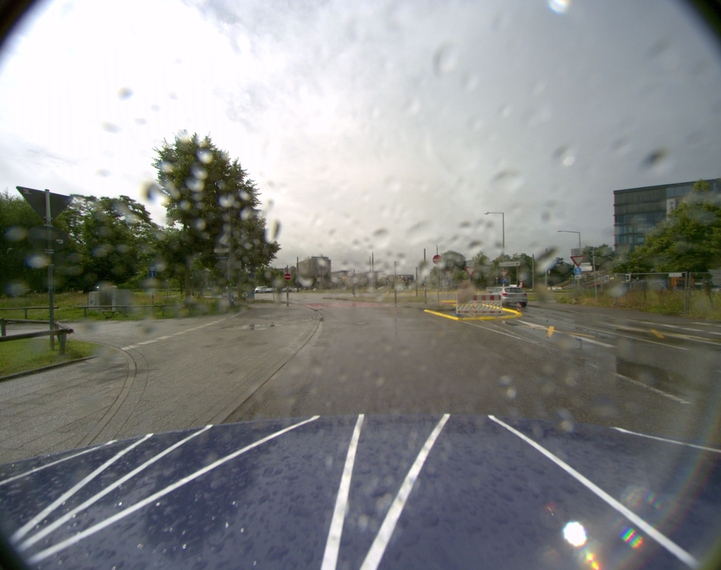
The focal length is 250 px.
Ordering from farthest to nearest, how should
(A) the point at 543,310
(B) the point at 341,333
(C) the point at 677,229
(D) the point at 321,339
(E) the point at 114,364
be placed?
(C) the point at 677,229
(A) the point at 543,310
(B) the point at 341,333
(D) the point at 321,339
(E) the point at 114,364

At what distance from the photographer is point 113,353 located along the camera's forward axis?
6469 mm

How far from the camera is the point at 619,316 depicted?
40.3 feet

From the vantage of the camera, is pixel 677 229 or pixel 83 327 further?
pixel 677 229

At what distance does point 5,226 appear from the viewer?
21.8 metres

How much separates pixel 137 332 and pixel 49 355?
4.27 meters

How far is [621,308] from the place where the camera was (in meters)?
14.2

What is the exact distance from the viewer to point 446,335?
328 inches

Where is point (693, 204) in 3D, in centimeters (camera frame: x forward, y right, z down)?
(3340, 4370, -1093)

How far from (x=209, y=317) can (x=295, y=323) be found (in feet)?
20.6

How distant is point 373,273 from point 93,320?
45.6 metres

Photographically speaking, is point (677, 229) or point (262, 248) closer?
point (262, 248)

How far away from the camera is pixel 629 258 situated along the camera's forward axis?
62.8 m

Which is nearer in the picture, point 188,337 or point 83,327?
point 188,337

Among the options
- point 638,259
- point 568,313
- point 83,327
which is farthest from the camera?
point 638,259

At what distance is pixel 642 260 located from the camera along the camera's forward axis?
6109 cm

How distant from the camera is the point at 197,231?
1599 centimetres

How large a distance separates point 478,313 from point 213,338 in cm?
1103

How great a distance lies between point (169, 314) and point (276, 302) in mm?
12143

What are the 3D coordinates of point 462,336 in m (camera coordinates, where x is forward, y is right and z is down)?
(8.15, 3.24, 1.55)

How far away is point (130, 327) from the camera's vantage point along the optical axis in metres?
11.0

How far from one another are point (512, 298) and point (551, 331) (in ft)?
28.3

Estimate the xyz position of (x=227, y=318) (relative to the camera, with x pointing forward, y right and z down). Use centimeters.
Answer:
(1338, -712, 162)
